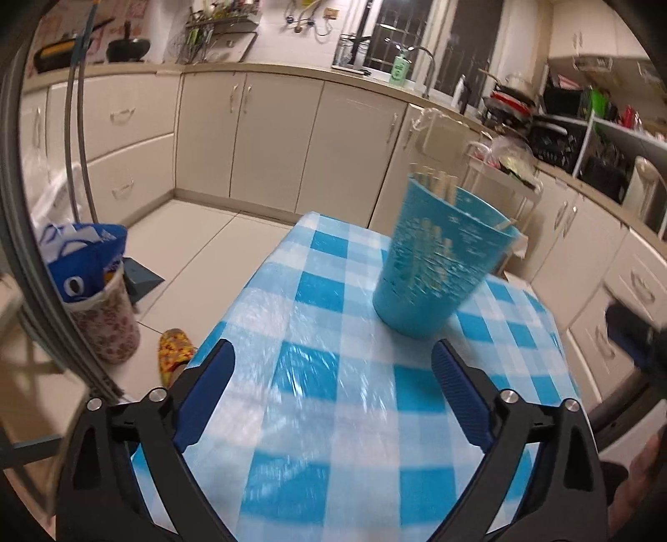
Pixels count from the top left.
Q1. Tell me the depth offset from pixel 192,438 to pixel 385,122. (Unit: centimetres) Tell me briefly.
A1. Pixel 385,122 is 91.6 centimetres farther back.

Q2. what depth is pixel 182,92 at
(Unit: centimetres) Tell me briefly.
A2. I'd estimate 92.8 centimetres.

Q3. Which one's further back, pixel 260,184 or pixel 327,77? Tell me briefly.
A3. Pixel 260,184, it's more distant.

Q4. i need the depth for pixel 447,76
(Unit: centimetres) Tell me briefly.
A4. Around 125.0 centimetres.

